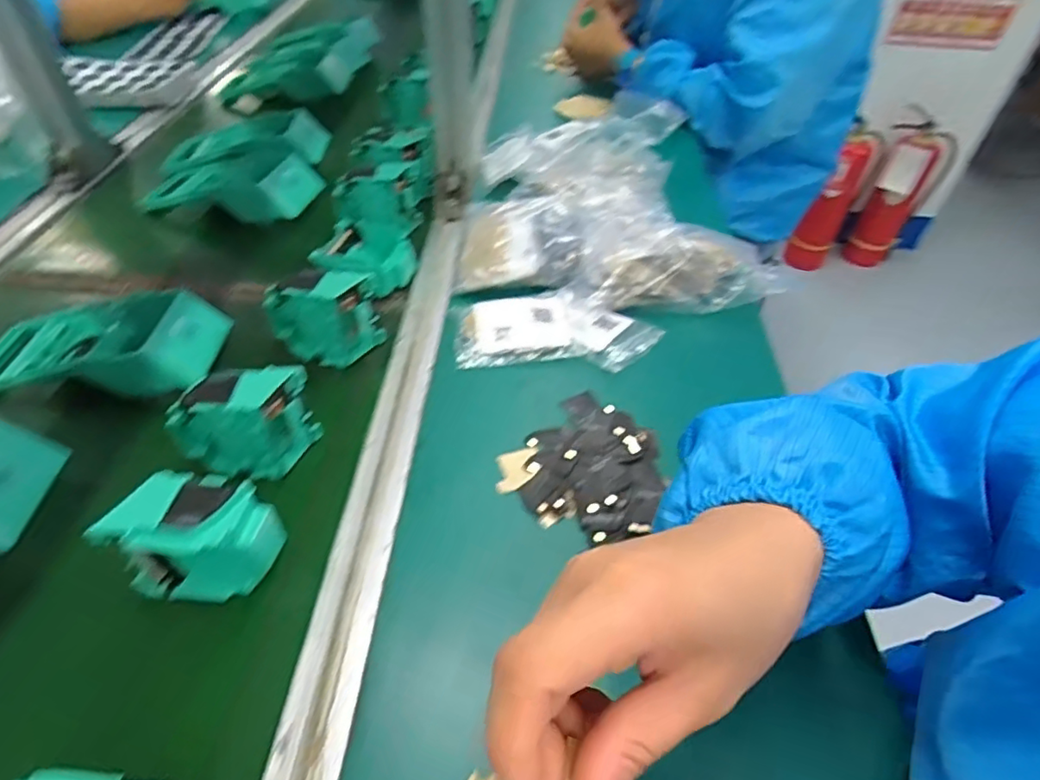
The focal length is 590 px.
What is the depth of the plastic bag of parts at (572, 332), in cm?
53.2
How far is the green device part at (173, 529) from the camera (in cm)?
34.2
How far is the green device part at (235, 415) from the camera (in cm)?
40.8
